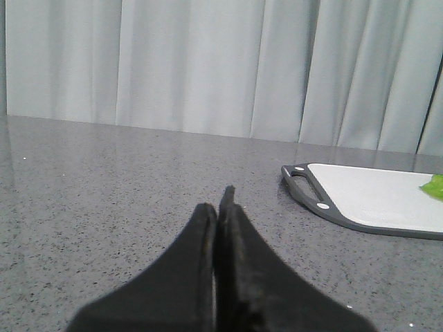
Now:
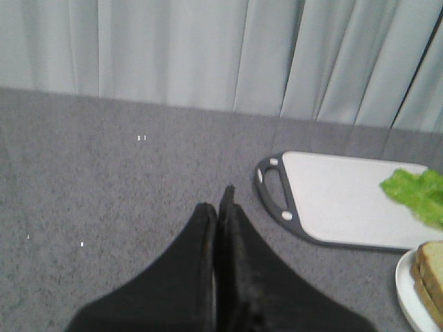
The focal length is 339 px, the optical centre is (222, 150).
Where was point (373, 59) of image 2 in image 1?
[388, 82]
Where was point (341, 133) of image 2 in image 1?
[365, 155]
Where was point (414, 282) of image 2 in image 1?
out of view
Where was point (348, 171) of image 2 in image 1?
[382, 178]
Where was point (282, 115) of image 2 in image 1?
[300, 141]
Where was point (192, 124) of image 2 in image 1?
[209, 144]
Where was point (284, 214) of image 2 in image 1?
[319, 205]
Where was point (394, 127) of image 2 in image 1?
[420, 153]
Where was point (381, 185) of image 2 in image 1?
[421, 188]
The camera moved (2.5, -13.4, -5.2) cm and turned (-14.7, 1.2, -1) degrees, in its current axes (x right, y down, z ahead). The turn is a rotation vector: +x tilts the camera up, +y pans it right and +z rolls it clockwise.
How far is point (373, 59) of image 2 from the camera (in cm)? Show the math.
Same point in image 1: (388, 82)
Lens distortion: small
With the camera's turn undone = (388, 82) rotated by (14.7, -1.2, 1) degrees = (396, -11)
Disparity in y = -11 − 59 = -70 px
Pixels from centre = -11 − 150 = -161 px
Depth = (focal length × move down − pixels from centre × move ahead) ÷ disparity = (339 × (-13.4) − (-161) × (-5.2)) ÷ (-70) = (-4542.6 − 837.2) ÷ (-70) = -5379.8 ÷ (-70) = 76.9 cm
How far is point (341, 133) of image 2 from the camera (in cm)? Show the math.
Same point in image 1: (365, 155)
Lens distortion: small
With the camera's turn undone = (365, 155) rotated by (14.7, -1.2, 1) degrees = (361, 69)
Disparity in y = 69 − 133 = -64 px
Pixels from centre = 69 − 150 = -81 px
Depth = (focal length × move down − pixels from centre × move ahead) ÷ disparity = (339 × (-13.4) − (-81) × (-5.2)) ÷ (-64) = (-4542.6 − 421.2) ÷ (-64) = -4963.8 ÷ (-64) = 77.6 cm
